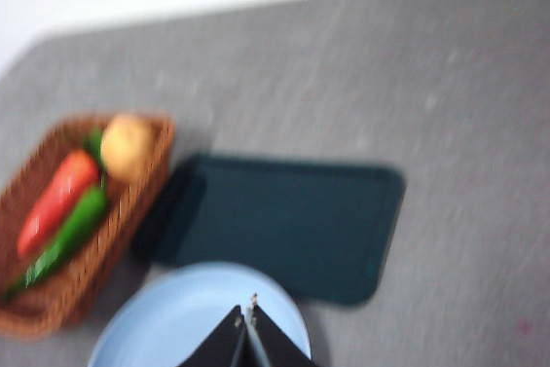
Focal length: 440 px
forward gap from the fingertips along the gripper's axis to the dark tray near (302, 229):
30cm
lateral move to align with the dark tray:
5cm to the right
